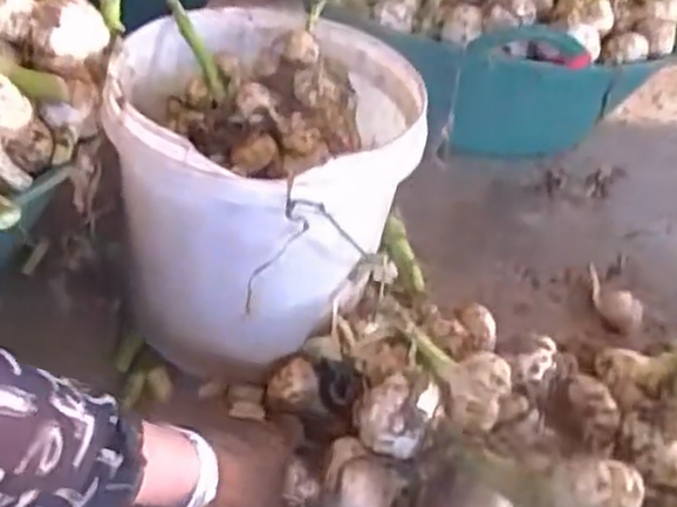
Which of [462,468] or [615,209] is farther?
[615,209]

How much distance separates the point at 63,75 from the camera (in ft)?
1.98

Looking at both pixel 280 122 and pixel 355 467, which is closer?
pixel 355 467

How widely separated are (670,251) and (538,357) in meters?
0.40

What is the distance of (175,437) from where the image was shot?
49.5 cm

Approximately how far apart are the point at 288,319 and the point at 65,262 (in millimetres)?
257

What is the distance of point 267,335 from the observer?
0.64 metres

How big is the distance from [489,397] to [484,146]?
0.49 metres

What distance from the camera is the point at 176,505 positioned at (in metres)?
0.49

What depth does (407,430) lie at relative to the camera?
0.57 meters

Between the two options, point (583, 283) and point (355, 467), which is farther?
point (583, 283)

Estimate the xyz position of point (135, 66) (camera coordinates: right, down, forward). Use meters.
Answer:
(-0.171, -0.158, 0.661)

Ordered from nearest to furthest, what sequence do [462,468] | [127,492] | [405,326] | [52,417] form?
1. [52,417]
2. [127,492]
3. [462,468]
4. [405,326]

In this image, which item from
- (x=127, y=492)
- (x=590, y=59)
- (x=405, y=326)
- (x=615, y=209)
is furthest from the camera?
(x=615, y=209)

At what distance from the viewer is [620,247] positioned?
948 millimetres

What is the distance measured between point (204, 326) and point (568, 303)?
1.350ft

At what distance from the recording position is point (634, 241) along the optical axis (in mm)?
961

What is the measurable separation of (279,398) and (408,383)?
0.13 metres

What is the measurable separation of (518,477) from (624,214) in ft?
1.76

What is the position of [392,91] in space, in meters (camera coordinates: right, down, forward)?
(0.046, -0.139, 0.696)

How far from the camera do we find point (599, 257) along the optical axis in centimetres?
91.7

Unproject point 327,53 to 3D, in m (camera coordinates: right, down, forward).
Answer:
(-0.010, -0.181, 0.723)

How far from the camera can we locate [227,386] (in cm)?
67.7
